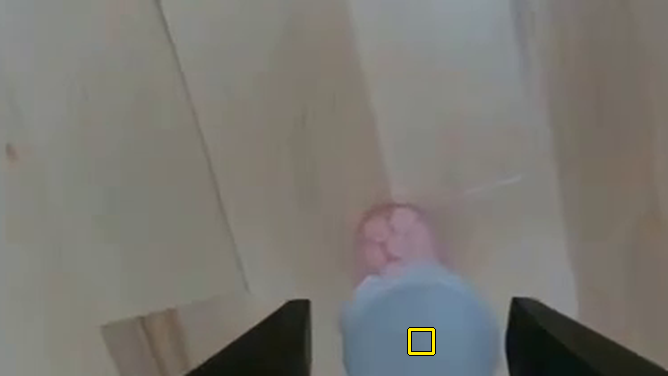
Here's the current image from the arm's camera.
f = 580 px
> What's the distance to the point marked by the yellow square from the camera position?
~98 millimeters
